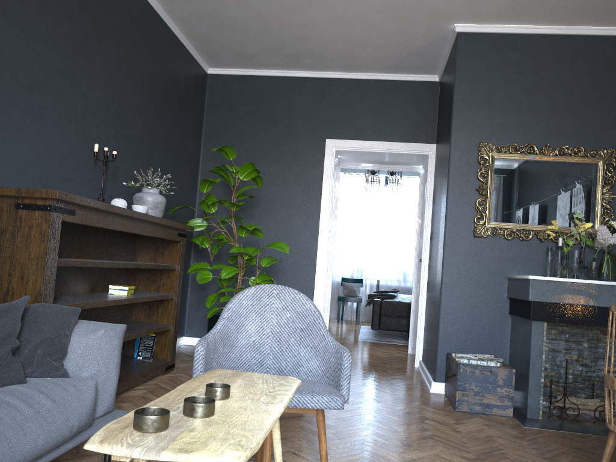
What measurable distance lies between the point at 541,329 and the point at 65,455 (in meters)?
2.99

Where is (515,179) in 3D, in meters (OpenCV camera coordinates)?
(1.66, -0.48, 4.27)

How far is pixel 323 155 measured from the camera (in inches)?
222

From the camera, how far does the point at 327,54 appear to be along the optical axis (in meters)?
5.21

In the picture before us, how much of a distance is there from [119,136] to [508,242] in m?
3.13

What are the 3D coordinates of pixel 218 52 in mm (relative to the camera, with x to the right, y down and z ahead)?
(-898, -1885, 5362)

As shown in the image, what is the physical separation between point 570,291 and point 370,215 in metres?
6.51

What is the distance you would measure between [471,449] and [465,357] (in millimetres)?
1133

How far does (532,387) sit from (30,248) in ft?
10.5

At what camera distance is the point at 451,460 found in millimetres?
2662

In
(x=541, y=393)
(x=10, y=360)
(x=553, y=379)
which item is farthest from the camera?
(x=553, y=379)

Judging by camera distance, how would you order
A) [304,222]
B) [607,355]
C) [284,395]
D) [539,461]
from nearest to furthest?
[284,395]
[607,355]
[539,461]
[304,222]

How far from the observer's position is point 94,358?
2160 millimetres

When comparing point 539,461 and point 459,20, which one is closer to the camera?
point 539,461

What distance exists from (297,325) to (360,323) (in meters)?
7.22

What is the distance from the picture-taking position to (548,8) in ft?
13.2

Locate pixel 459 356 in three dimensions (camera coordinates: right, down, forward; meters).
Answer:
(1.13, 0.87, 3.97)

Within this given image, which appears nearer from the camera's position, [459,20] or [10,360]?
[10,360]

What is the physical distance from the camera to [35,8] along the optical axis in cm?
295

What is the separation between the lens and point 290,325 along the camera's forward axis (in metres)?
2.45

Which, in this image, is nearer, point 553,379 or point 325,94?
point 553,379

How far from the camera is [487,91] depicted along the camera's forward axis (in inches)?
172

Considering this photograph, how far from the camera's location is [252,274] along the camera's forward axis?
565 centimetres
